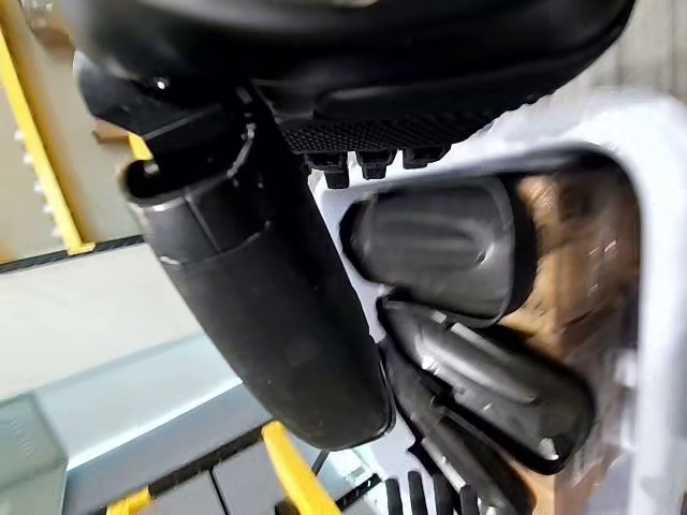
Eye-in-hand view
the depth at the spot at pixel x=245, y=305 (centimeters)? 6.4 centimeters.
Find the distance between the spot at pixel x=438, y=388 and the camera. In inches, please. 16.5 inches.
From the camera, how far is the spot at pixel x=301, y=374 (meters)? 0.074 meters.
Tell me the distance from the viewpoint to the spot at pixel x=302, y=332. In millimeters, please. 69 millimeters.
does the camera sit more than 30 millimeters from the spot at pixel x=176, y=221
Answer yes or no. Yes.
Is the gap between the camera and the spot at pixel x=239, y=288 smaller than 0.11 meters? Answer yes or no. Yes.
